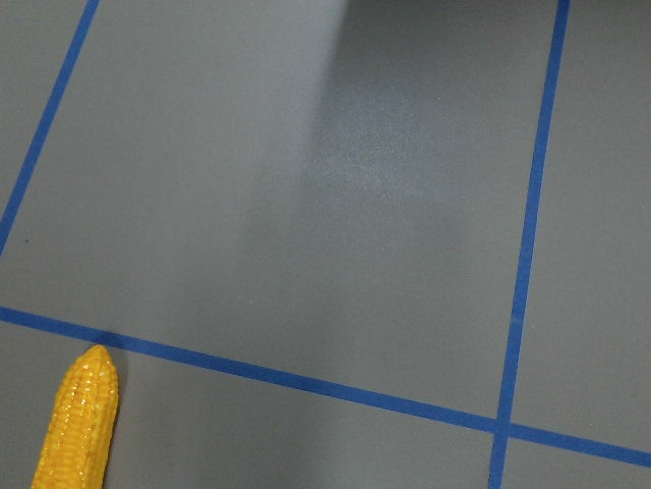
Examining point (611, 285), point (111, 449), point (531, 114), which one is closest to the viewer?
point (111, 449)

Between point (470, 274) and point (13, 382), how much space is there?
350 millimetres

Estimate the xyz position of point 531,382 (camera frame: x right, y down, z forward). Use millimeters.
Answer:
(153, 104, 348)

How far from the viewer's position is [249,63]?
1.302 ft

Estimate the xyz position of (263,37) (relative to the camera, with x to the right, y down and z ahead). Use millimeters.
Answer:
(-53, -176, 402)

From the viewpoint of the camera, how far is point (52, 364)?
345 mm

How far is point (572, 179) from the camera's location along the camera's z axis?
380 mm

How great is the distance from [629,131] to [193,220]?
365 millimetres

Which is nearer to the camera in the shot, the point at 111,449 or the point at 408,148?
the point at 111,449

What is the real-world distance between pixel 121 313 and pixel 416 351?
22.4cm

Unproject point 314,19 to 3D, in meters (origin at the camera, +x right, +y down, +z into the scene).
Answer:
(-0.009, -0.193, 0.406)

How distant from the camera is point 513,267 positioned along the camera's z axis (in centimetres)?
36.5

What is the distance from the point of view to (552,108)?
0.393m

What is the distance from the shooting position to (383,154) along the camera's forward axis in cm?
38.2

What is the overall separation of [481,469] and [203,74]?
1.232 ft

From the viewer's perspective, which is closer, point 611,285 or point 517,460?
point 517,460

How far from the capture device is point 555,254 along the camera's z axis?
36.8 cm

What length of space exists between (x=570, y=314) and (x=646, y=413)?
0.088 metres

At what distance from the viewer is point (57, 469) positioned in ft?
0.958

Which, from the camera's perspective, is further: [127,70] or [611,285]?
[127,70]

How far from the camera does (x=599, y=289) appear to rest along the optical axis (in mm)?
363

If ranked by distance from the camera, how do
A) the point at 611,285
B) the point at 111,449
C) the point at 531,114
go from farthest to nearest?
the point at 531,114
the point at 611,285
the point at 111,449

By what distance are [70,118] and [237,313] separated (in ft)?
0.697
